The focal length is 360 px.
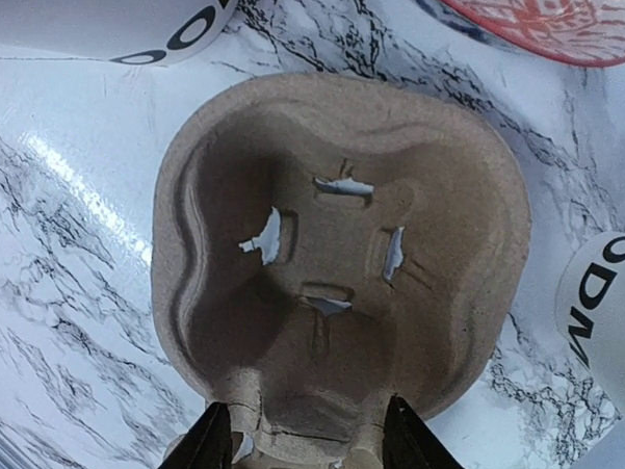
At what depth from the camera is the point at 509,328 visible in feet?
0.465

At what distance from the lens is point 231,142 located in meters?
0.090

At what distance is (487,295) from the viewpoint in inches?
3.52

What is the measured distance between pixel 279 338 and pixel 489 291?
0.066 m

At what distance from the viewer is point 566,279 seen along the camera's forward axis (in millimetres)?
133

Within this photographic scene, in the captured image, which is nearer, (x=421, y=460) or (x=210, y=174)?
(x=421, y=460)

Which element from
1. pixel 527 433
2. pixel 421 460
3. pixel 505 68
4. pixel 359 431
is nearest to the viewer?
pixel 421 460

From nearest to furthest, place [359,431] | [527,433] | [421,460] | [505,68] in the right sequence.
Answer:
[421,460] < [359,431] < [505,68] < [527,433]

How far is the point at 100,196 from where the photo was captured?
0.133 metres

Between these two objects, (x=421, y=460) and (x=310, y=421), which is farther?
(x=310, y=421)

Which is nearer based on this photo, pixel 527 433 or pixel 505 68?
pixel 505 68

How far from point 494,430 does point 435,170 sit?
152mm

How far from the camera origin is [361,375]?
10.4 centimetres

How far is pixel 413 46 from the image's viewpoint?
0.118m

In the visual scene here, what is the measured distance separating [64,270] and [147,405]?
7.9 cm

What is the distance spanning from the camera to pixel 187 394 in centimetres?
15.3

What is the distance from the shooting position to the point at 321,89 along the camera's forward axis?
0.078m

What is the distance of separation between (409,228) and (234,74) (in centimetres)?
8.4

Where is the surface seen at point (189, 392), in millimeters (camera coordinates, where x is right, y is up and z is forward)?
(-58, -75, 153)

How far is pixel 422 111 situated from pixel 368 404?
0.079m

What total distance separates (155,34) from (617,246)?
7.16 inches

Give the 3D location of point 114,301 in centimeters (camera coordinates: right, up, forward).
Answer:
(-8.9, -3.0, 14.4)

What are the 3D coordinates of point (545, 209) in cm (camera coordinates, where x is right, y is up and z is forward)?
(9.8, 1.1, 12.9)
